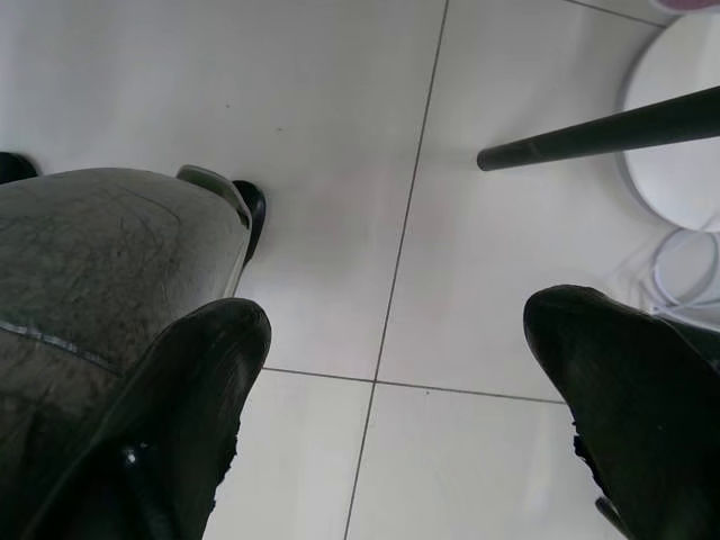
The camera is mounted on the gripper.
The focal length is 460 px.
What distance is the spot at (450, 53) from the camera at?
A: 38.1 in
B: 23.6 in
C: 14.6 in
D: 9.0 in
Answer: B
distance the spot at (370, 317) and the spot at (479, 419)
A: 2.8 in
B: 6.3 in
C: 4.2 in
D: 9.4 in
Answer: D
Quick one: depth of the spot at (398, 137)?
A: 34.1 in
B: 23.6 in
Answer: B
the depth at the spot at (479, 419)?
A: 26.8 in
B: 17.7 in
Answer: A
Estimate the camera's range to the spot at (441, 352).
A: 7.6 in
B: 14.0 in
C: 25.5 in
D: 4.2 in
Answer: C
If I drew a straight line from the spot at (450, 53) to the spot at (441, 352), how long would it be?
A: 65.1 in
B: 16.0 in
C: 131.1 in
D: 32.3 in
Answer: B
